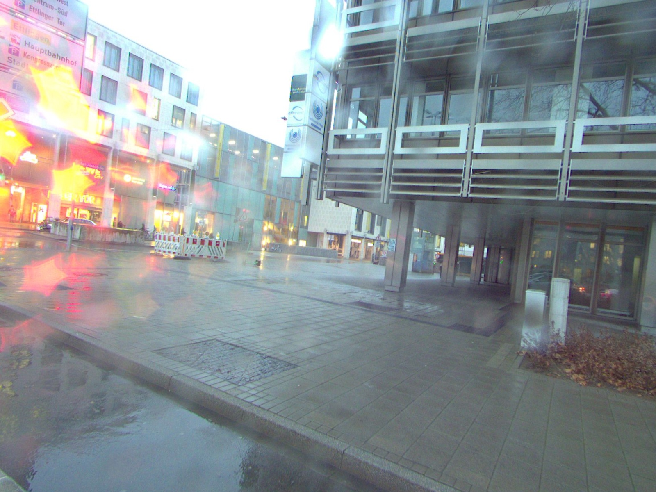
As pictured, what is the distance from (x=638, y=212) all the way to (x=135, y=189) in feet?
173

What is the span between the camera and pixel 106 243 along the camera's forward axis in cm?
2483

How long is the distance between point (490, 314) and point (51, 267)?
12322mm

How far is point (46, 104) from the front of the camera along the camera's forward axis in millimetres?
10339

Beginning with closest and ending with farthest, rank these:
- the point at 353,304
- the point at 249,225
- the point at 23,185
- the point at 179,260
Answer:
the point at 353,304 < the point at 179,260 < the point at 249,225 < the point at 23,185

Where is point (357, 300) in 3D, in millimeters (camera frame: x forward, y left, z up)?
(11283, -829, -1469)

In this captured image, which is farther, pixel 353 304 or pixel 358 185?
pixel 358 185

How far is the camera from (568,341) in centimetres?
697

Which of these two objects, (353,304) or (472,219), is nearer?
(353,304)

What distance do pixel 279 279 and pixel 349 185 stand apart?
162 inches

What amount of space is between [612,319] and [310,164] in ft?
38.9

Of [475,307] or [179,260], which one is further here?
[179,260]

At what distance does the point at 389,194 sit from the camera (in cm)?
1281

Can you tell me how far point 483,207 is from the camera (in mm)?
13118

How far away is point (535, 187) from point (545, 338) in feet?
18.4

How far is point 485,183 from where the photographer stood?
1230 centimetres

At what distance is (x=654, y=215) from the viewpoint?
10.6 metres

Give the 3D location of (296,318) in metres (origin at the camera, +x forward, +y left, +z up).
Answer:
(7.61, 0.59, -1.31)

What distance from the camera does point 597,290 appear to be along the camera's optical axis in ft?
43.1

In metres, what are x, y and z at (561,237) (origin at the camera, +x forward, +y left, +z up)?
(13.76, -8.15, 0.30)

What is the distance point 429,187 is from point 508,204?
252 cm

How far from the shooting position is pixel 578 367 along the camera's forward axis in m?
5.85

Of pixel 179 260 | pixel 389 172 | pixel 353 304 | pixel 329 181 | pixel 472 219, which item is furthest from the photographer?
pixel 179 260
